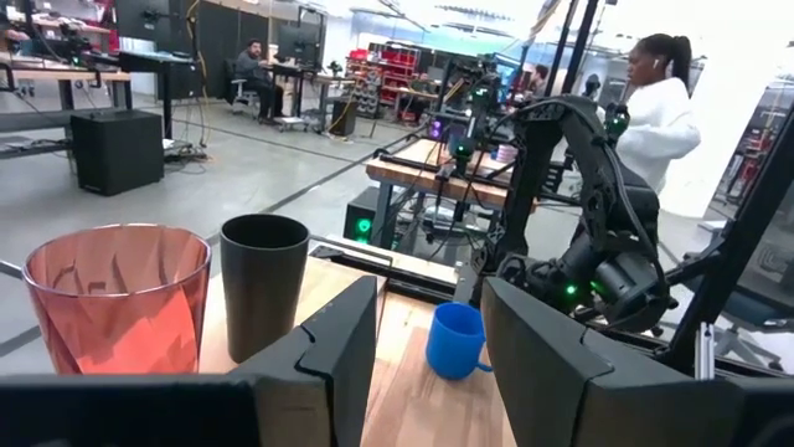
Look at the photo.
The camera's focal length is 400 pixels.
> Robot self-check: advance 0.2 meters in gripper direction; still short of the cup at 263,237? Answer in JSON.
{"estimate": true}
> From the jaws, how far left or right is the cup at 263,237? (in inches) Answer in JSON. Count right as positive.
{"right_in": -5.7}
